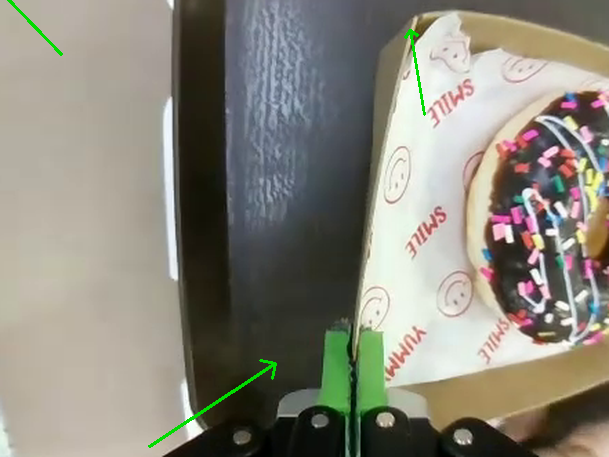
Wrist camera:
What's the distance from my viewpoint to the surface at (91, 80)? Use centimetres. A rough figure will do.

Approx. 43 cm.

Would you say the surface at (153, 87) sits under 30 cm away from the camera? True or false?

False.

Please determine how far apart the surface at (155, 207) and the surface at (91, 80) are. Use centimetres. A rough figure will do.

Approx. 14 cm.

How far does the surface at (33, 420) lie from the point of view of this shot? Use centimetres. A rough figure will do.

Approx. 49 cm.

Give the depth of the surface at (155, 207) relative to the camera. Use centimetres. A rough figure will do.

Approx. 45 cm.

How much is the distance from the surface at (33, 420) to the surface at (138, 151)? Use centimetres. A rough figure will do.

Approx. 33 cm.

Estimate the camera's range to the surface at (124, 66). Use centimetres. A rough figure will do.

Approx. 43 cm.

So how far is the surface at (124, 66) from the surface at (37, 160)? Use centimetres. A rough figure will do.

Approx. 13 cm.

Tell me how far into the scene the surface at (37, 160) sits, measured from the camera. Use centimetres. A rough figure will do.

Approx. 44 cm.

